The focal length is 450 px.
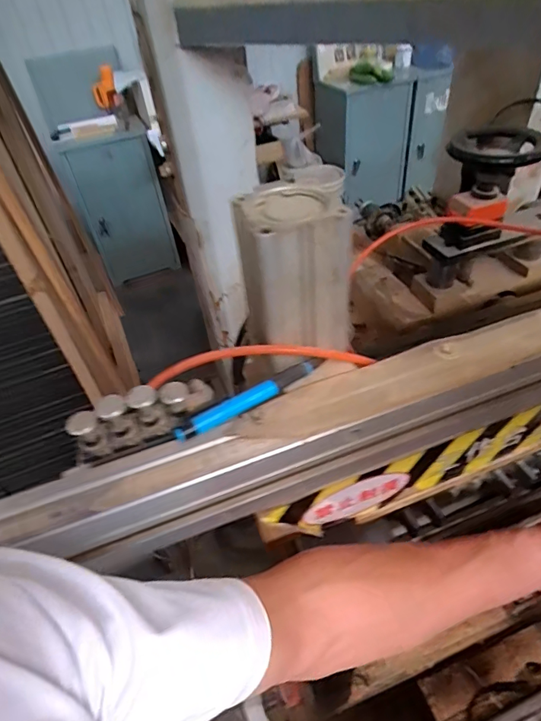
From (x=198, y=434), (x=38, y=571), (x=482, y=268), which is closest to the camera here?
(x=38, y=571)

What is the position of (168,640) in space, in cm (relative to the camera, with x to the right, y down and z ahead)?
(-5.6, 15.3, 24.3)

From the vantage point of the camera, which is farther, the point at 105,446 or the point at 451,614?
the point at 451,614

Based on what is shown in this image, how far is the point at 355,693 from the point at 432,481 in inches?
24.94

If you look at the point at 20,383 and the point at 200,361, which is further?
the point at 20,383

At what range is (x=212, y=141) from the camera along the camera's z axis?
27.14 inches

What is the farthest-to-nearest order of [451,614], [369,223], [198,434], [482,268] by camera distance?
[369,223] → [482,268] → [451,614] → [198,434]

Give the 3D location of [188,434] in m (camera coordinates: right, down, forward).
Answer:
(-0.057, 0.051, 0.310)

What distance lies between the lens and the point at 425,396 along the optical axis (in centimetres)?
33.7

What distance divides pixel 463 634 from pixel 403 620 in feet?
2.147

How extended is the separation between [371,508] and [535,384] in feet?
0.608

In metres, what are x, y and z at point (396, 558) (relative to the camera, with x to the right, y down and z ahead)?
(0.104, 0.163, 0.366)

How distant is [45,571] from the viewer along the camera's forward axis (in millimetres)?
235

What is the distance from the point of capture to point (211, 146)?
2.292 feet

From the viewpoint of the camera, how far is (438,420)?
1.225 ft

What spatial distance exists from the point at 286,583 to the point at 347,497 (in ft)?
0.325

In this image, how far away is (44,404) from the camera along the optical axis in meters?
0.672

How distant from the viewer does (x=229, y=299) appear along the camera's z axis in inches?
36.94

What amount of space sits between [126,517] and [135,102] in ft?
8.549

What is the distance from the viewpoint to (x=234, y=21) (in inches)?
20.85

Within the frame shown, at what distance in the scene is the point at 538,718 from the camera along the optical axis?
476mm

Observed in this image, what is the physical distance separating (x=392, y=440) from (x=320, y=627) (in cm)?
15.0

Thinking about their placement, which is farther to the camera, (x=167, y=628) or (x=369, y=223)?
(x=369, y=223)
